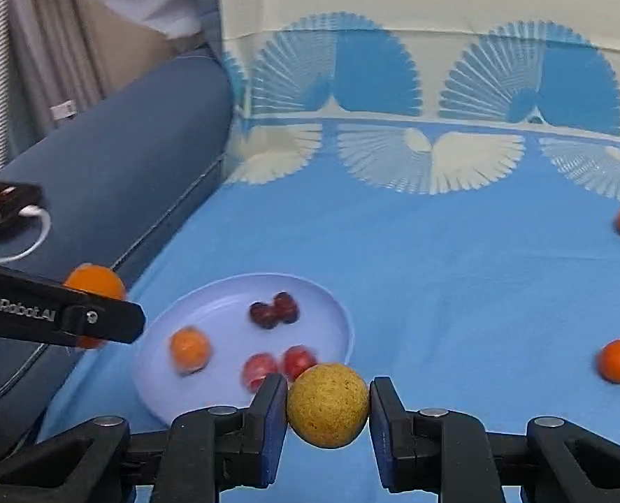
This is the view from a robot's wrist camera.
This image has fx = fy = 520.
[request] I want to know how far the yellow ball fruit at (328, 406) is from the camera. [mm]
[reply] The camera is 126 mm from the yellow ball fruit at (328, 406).
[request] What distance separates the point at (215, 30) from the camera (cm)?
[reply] Estimated at 81.7 cm.
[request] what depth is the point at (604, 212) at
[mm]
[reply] That's 561 mm.
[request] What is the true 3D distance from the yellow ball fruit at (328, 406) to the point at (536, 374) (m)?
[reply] About 0.339 m.
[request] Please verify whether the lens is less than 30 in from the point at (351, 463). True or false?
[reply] True
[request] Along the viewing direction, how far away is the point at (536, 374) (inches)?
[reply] 15.8 in or so.
